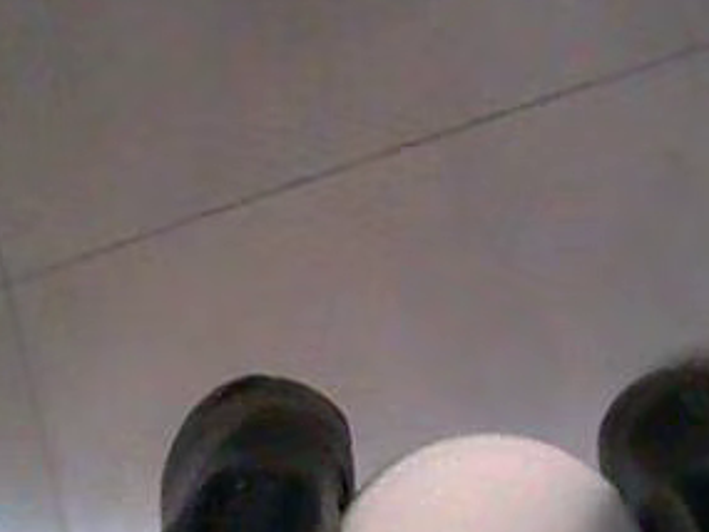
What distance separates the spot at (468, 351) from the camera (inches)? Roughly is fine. 25 in or so.
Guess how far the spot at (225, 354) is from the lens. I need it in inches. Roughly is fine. Maybe 28 in.
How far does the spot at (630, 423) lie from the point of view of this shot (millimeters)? The spot at (630, 423) sits about 89 mm away.
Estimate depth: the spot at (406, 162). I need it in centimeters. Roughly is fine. The spot at (406, 162) sits about 66 cm away.
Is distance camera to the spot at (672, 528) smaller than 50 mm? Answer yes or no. no
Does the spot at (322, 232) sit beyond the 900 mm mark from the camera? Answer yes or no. no
